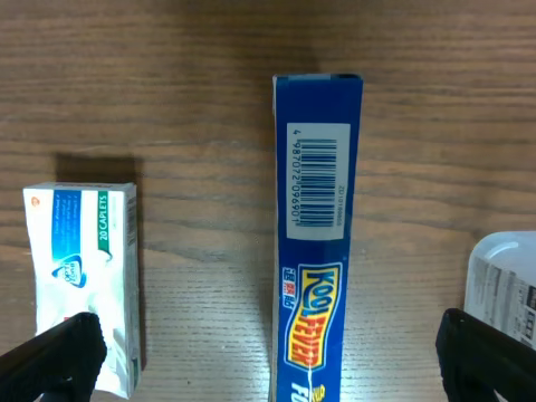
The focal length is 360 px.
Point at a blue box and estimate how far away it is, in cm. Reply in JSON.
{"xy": [317, 98], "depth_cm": 10.3}
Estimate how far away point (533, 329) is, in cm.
15.4
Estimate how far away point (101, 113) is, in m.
0.205
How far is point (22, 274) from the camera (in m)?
0.219
